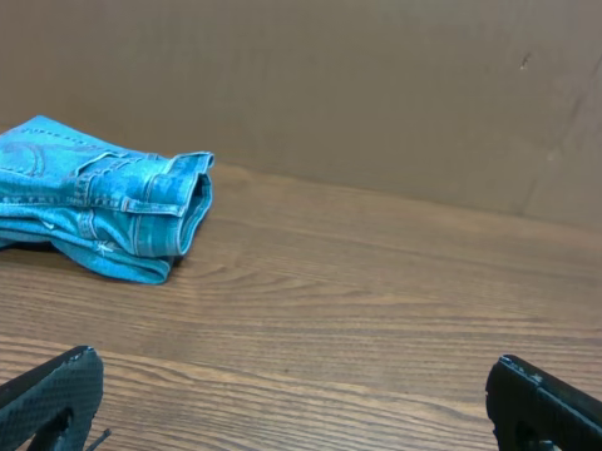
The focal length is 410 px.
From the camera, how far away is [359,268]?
1.444 feet

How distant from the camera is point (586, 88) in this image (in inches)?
21.30

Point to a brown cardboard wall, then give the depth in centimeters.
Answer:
(334,87), 55.0 centimeters

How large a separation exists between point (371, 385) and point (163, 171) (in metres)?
0.273

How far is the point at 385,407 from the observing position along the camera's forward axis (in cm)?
29.1

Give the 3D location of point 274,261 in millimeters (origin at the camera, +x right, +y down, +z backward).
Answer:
(-28, 37, -424)

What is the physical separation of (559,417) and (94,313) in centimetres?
32.5

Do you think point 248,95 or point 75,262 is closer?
point 75,262

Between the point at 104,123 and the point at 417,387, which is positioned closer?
the point at 417,387

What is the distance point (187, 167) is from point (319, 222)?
0.176 meters

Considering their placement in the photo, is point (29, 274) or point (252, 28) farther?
point (252, 28)

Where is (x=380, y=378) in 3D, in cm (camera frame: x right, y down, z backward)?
(6.1, 11.8, -31.3)

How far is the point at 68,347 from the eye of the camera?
0.943 ft

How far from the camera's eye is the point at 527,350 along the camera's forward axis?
37.3 centimetres

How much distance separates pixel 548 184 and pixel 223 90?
500 millimetres

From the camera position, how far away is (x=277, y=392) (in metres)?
0.286

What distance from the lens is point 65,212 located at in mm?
346

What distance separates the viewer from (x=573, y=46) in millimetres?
515
